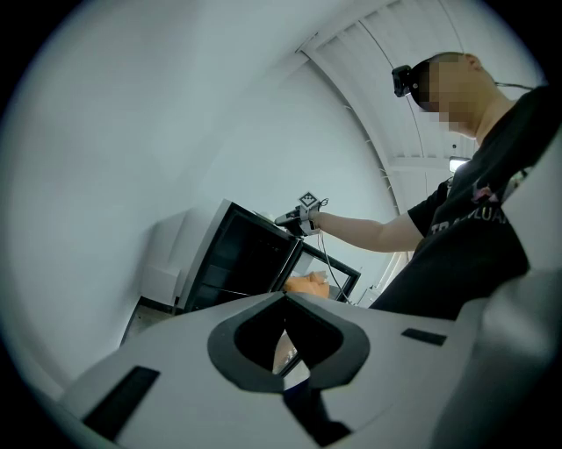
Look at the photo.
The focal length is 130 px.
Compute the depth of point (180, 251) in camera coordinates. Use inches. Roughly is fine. Approx. 30 inches.
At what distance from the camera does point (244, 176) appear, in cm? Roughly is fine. Approx. 95 centimetres.
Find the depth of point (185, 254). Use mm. Approx. 790 millimetres.
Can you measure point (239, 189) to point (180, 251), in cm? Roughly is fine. Approx. 61 centimetres.
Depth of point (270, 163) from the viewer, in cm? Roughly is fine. Approx. 104 centimetres.
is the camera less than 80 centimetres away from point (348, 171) No.
